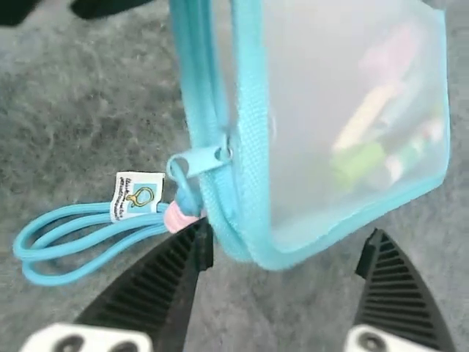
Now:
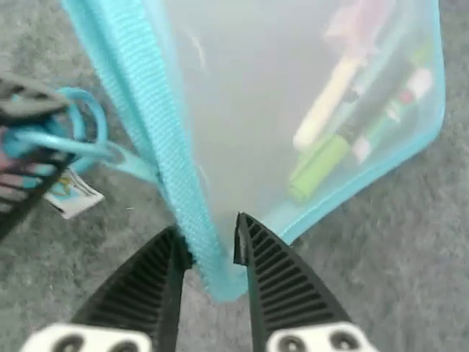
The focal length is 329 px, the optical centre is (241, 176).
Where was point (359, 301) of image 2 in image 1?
hidden
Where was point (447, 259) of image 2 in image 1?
[457, 269]
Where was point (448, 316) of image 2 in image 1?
[451, 323]
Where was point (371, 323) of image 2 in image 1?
hidden
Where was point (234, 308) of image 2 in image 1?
[272, 272]
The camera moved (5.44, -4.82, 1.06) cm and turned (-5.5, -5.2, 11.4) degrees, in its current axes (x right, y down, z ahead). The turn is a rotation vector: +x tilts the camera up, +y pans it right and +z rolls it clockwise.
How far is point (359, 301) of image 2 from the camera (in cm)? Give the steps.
In image 1: hidden, so can't triangulate
Depth by eye ≈ 22.7 cm
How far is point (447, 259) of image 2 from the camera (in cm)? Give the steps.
In image 1: (457, 269)
Lens distortion: small
Corrected for the turn = (457, 269) rotated by (5.5, 5.2, -11.4) degrees = (510, 192)
Parallax in y = 192 − 259 = -67 px
Pixels from centre = 192 − 176 = 16 px
Depth = (focal length × move down − pixels from centre × move ahead) / parallax = (329 × (-4.82) − 16 × 1.06) / (-67) = (-1585.78 − 16.96) / (-67) = -1602.74 / (-67) = 23.9 cm
